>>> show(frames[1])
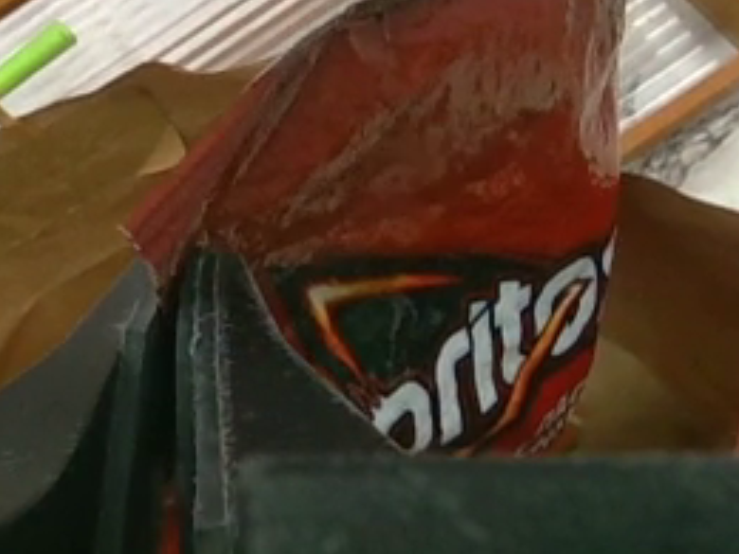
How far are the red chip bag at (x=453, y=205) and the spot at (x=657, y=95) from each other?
~16.2 inches

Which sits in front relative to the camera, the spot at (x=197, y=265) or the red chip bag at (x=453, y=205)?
That's the spot at (x=197, y=265).

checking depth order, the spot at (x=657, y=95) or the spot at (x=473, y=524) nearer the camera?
The closer one is the spot at (x=473, y=524).

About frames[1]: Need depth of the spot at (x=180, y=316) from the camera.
Roughly 4.7 inches from the viewpoint.

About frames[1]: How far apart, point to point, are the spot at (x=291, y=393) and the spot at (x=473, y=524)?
About 2.4 inches.

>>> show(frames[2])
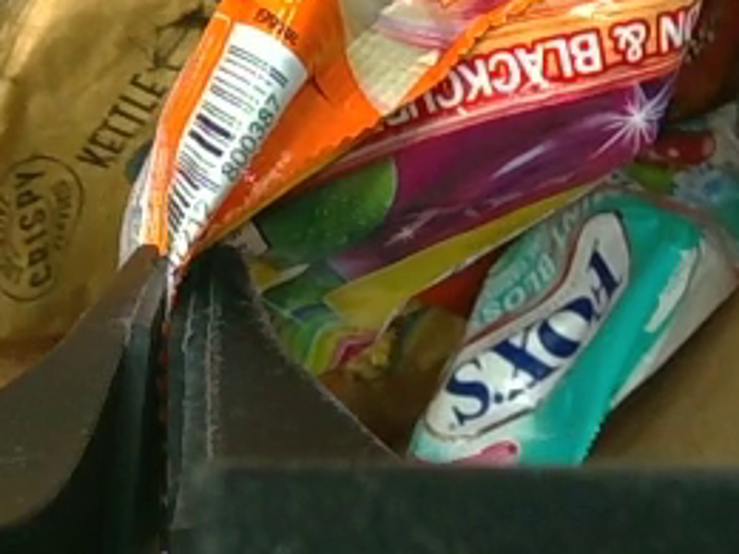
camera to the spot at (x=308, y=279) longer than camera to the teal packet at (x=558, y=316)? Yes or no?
no

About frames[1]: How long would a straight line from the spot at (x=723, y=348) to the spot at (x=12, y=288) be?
Best guess: 7.8 inches.

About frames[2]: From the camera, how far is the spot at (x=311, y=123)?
Approximately 5.1 inches.

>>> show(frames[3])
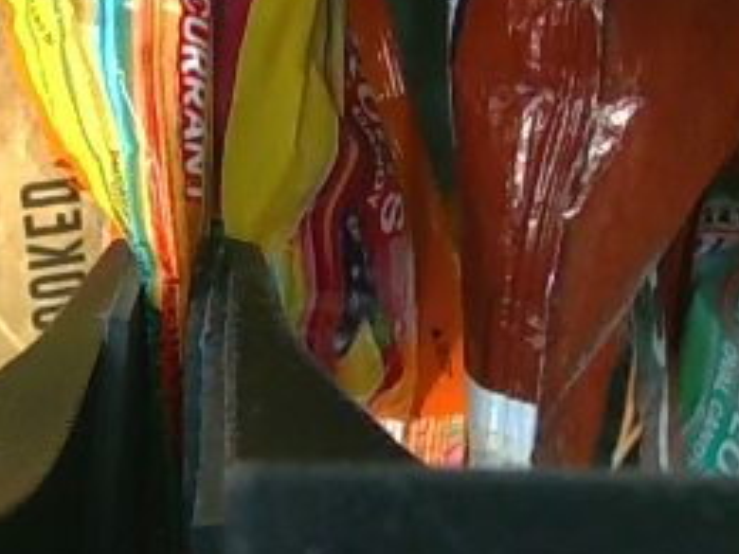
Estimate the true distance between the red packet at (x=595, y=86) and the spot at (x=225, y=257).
Around 2.3 inches, point to point.

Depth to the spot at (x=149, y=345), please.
Roughly 4.5 inches from the viewpoint.

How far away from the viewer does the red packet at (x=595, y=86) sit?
6.2 inches or so.

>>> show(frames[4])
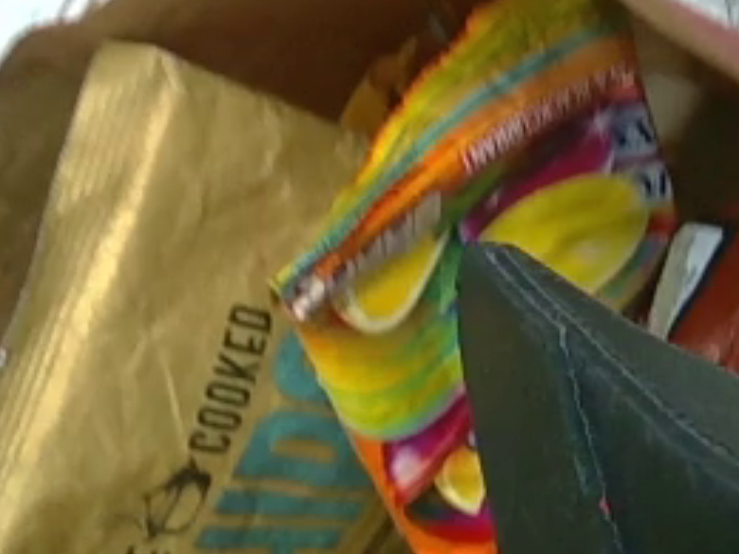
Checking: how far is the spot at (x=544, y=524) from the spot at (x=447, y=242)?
Around 6.0 inches.

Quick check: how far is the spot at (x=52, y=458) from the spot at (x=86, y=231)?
Roughly 2.1 inches.

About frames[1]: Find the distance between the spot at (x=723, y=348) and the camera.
Looks like 10.6 inches.

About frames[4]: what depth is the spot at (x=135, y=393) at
Close to 10.5 inches.

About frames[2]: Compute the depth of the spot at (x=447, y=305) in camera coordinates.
15.6 inches, roughly.

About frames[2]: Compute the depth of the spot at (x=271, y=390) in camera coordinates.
I'd say 3.7 inches.

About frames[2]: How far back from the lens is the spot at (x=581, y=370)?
13.4 inches or so.

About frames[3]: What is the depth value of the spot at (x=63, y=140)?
Looks like 4.9 inches.

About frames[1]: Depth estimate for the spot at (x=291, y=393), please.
It's 3.7 inches away.

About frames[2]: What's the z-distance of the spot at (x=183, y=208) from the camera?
Close to 5.0 inches.

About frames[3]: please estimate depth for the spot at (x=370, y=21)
Approximately 6.6 inches.

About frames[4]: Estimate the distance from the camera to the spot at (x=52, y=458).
Around 10.3 inches.

